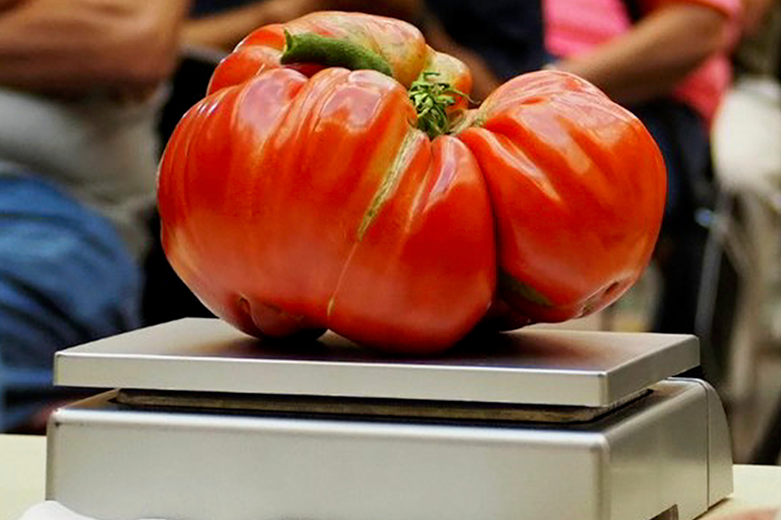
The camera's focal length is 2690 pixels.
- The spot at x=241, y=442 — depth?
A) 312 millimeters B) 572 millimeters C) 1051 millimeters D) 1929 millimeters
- C
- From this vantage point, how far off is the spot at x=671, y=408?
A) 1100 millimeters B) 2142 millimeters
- A
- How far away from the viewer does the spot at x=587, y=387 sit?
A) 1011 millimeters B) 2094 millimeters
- A
